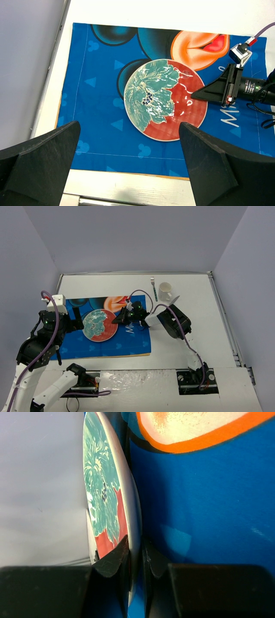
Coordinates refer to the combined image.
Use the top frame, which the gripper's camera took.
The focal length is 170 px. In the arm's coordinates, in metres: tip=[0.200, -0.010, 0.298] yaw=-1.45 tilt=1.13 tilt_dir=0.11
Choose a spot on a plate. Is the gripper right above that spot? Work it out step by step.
Plate: at (165, 99)
Spot straight below the gripper: (132, 139)
Error right in the picture: about 0.089 m
Error up in the picture: about 0.105 m
Picture right, in the arm's axes = (cos(yaw), sin(yaw)) = (cos(-1.45), sin(-1.45)) = (0.121, -0.993)
Picture up, in the arm's axes = (-sin(yaw), cos(yaw)) = (0.993, 0.121)
Move = error right * picture right + error up * picture up = 0.089 * (0.121, -0.993) + 0.105 * (0.993, 0.121) = (0.115, -0.076) m
Target = tip + move = (0.200, -0.010) + (0.115, -0.076) = (0.315, -0.086) m
Distance to move = sqrt(0.115^2 + (-0.076)^2) = 0.138 m
Lined up (within 0.02 m)? 0.138 >= 0.02, so no
